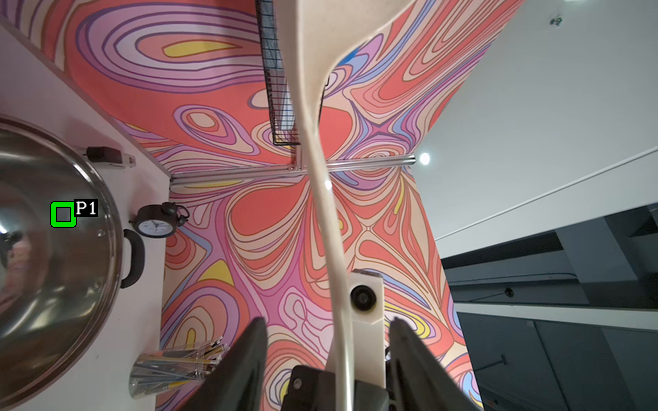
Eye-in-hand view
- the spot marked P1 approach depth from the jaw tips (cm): 21.4
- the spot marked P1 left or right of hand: left
